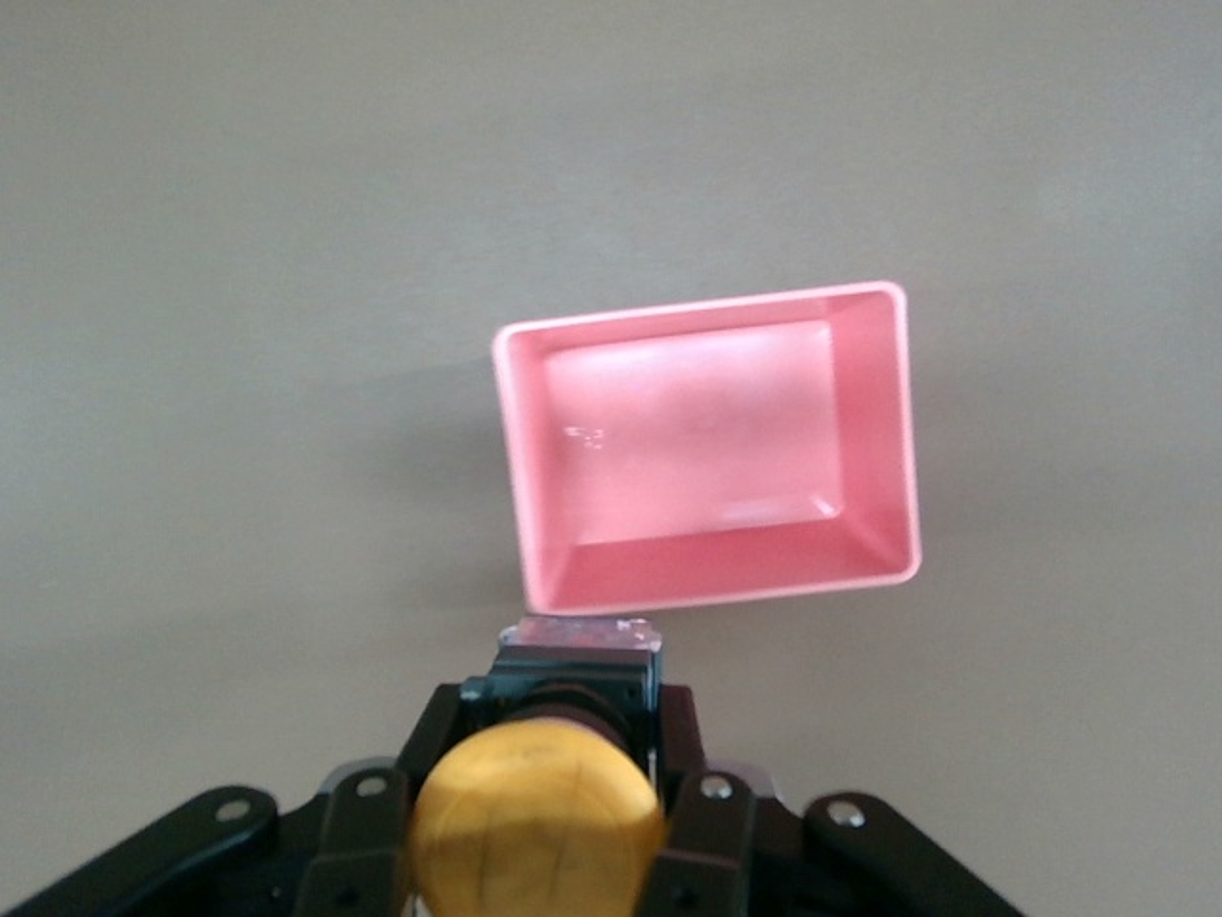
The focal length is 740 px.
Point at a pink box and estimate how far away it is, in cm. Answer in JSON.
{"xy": [709, 449], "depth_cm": 33.8}
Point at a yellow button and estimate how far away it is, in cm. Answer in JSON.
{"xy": [541, 810], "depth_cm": 10.7}
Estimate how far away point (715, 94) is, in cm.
31.7
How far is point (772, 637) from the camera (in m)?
0.352
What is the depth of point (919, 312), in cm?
32.8
